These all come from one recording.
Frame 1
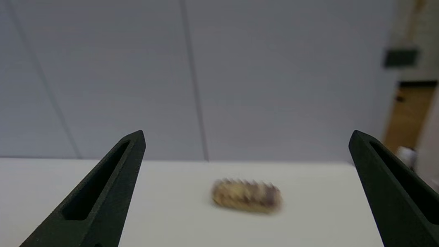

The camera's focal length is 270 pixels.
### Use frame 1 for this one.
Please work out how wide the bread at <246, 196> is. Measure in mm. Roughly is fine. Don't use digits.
sixty-four millimetres

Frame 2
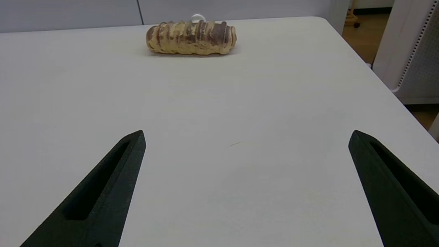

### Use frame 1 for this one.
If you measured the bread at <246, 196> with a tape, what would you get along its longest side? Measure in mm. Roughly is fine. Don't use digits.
one hundred fifty millimetres

